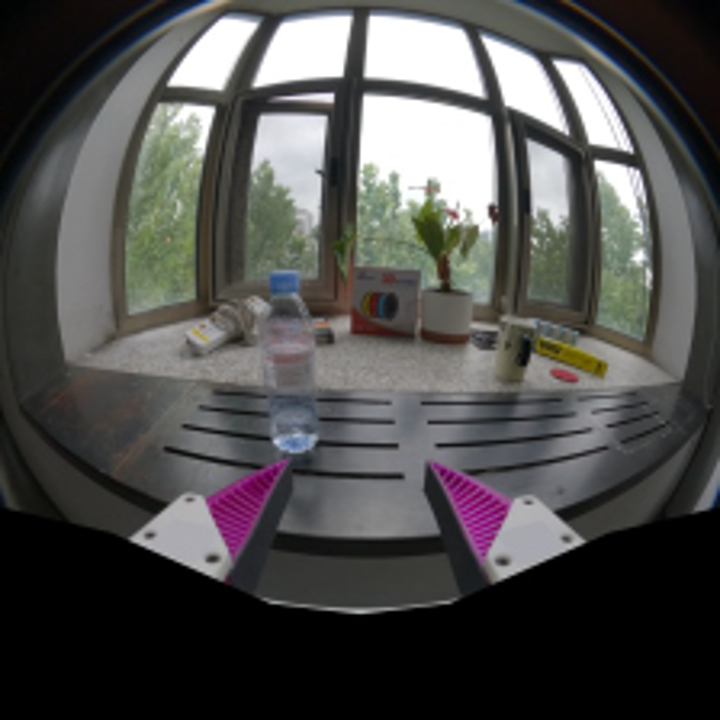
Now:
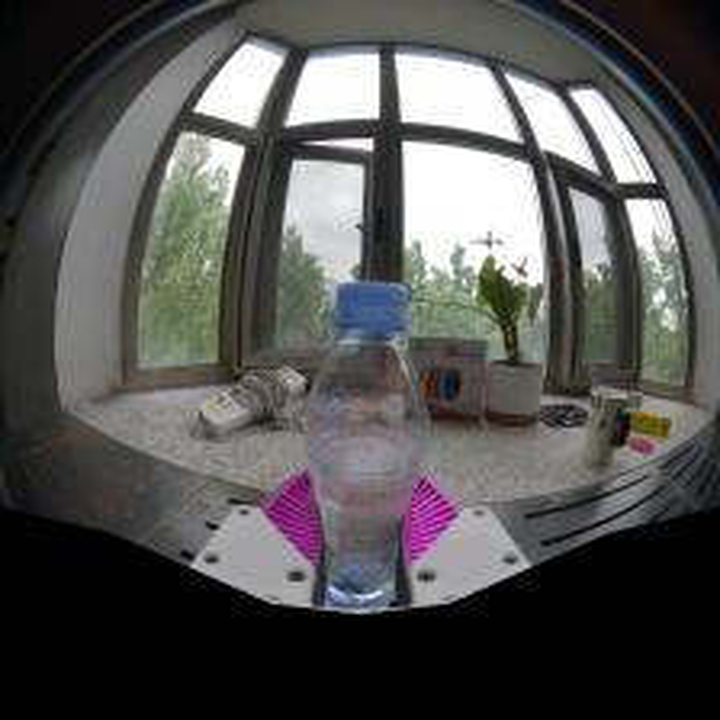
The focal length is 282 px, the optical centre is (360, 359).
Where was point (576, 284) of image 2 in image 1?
[524, 228]
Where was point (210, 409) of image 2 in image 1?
[195, 335]
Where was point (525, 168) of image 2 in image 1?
[485, 121]
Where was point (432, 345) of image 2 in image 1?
[372, 274]
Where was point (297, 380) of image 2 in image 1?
[263, 306]
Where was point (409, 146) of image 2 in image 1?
[370, 99]
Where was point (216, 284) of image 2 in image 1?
[190, 228]
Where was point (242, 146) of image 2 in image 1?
[212, 107]
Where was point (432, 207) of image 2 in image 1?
[386, 153]
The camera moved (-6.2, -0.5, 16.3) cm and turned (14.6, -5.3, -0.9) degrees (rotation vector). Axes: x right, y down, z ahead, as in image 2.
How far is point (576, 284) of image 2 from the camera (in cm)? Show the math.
Match in image 1: (524, 228)
Lens distortion: too large to triangulate
Depth ≈ 84.4 cm
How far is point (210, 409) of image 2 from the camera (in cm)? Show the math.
Match in image 1: (195, 335)
Lens distortion: too large to triangulate
Depth ≈ 50.9 cm
